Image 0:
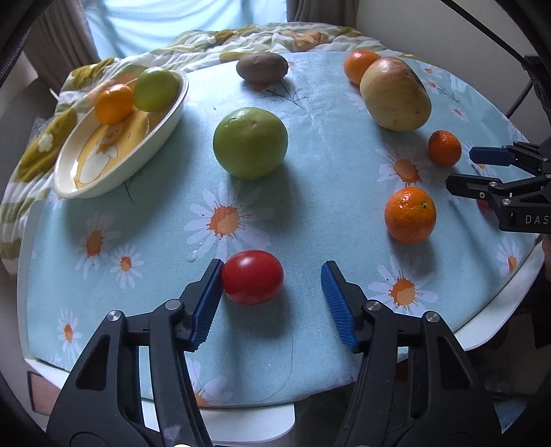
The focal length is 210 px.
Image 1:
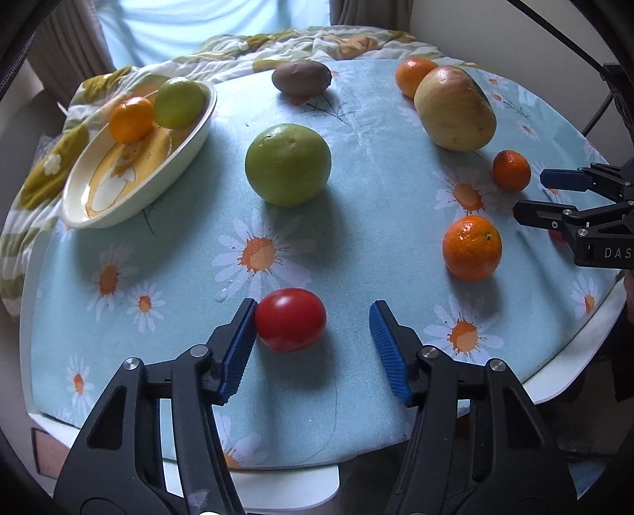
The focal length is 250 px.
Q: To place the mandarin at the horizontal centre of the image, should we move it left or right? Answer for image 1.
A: left
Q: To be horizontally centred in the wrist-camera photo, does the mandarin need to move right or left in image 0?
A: left
